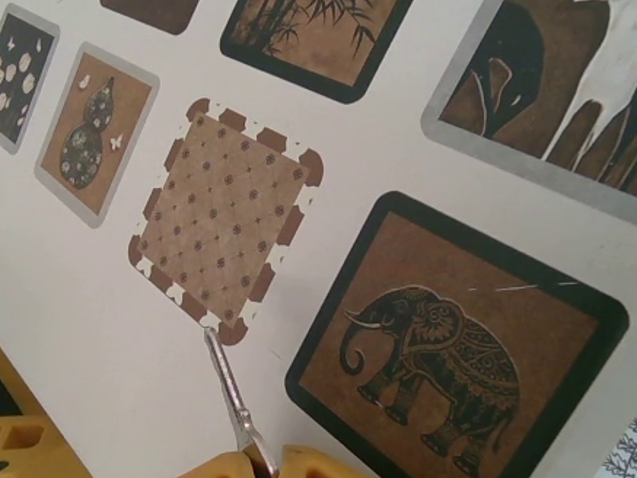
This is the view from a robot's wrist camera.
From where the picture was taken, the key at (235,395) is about 10 cm away.
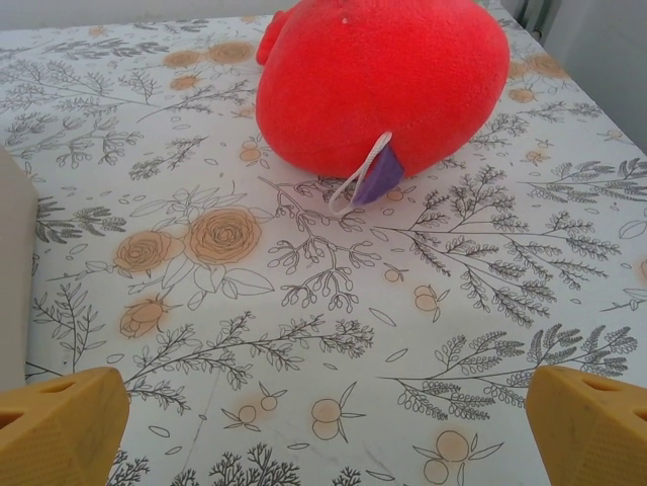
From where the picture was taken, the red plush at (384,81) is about 16 cm away.
